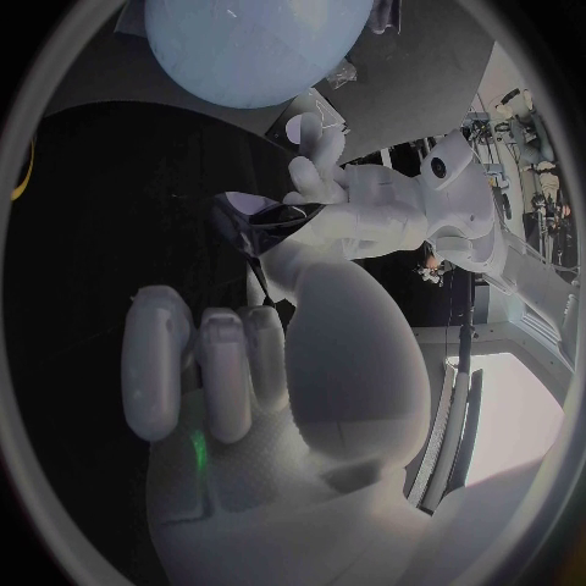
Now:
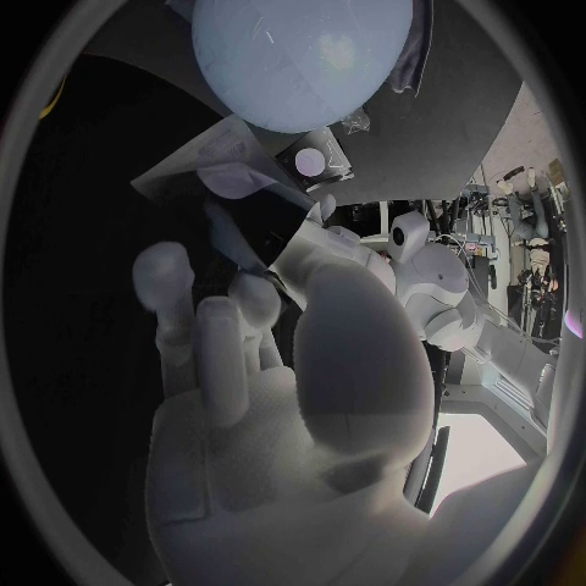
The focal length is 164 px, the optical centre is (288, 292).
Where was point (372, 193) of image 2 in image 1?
[372, 143]
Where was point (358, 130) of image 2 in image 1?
[345, 81]
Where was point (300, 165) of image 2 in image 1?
[292, 135]
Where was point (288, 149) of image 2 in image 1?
[277, 122]
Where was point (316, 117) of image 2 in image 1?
[301, 79]
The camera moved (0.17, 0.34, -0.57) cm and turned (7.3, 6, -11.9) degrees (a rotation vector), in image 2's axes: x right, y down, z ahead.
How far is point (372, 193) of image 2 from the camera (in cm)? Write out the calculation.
In image 1: (372, 143)
Lens distortion: too large to triangulate
Depth by eye ≈ 50.7 cm
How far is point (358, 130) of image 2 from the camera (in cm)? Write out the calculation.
In image 1: (345, 81)
Lens distortion: too large to triangulate
Depth by eye ≈ 27.4 cm
